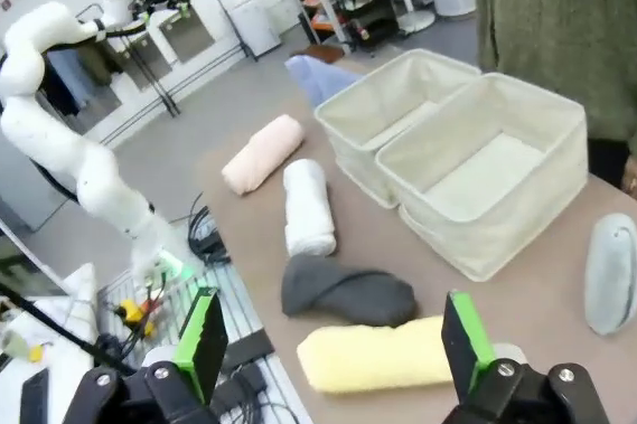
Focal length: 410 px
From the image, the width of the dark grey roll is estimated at three inches.
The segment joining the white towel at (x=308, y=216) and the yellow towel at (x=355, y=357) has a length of eleven inches.
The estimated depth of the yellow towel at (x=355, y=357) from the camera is nineteen inches.
